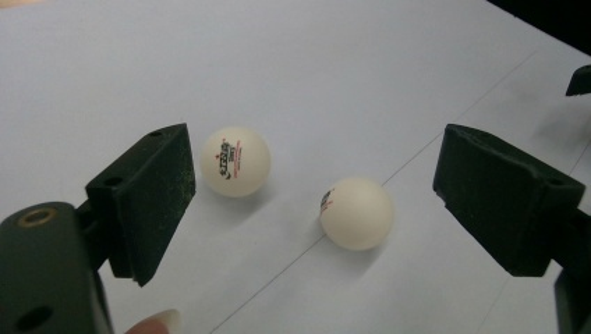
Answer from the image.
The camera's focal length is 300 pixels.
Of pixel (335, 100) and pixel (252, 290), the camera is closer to pixel (252, 290).
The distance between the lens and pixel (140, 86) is 0.220m.
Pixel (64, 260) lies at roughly 0.053m from the camera.
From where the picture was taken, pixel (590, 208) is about 0.229m away.
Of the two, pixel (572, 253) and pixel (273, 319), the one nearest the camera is pixel (572, 253).
